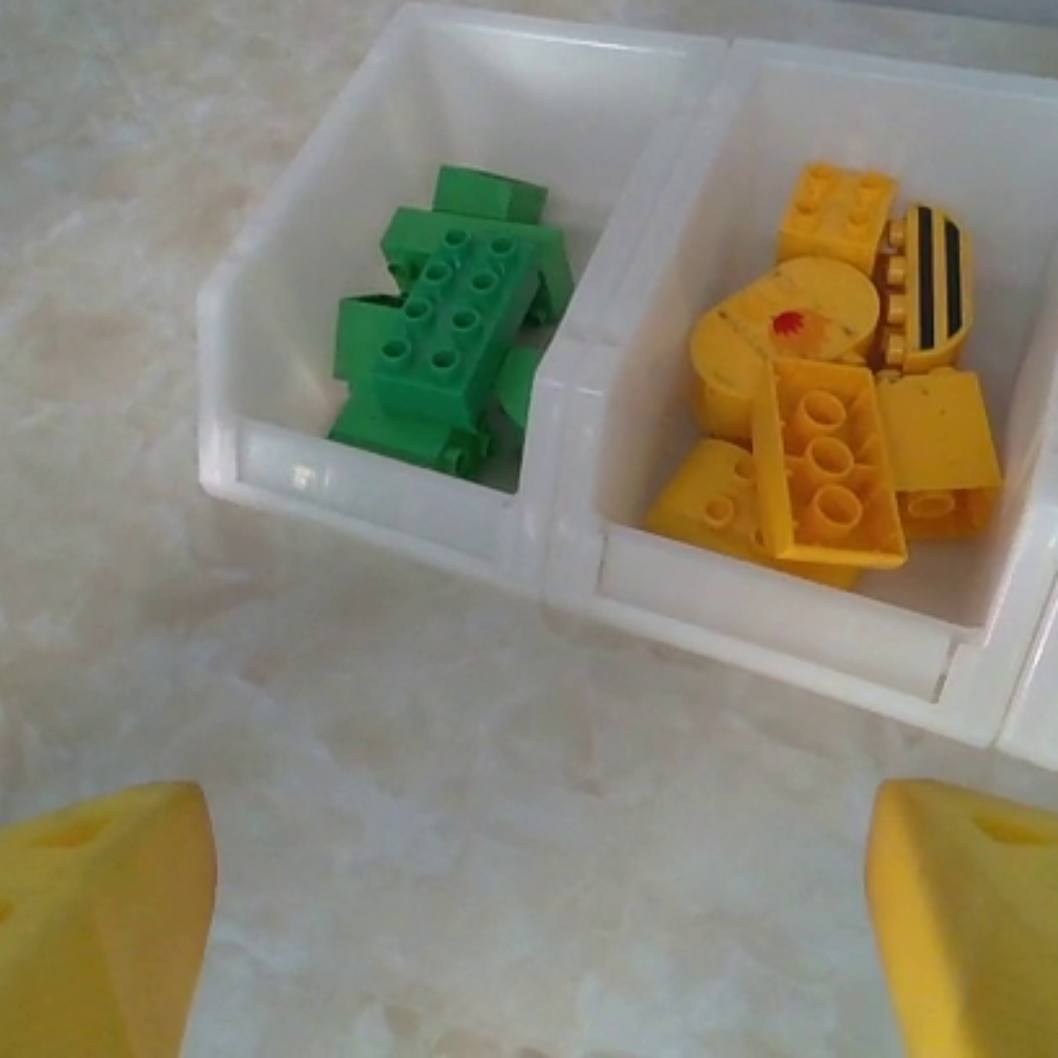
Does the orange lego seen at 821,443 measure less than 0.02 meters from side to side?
No
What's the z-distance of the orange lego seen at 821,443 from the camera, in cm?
28.1 centimeters
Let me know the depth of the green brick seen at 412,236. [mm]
363 millimeters
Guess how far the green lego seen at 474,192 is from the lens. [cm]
37.6 centimeters
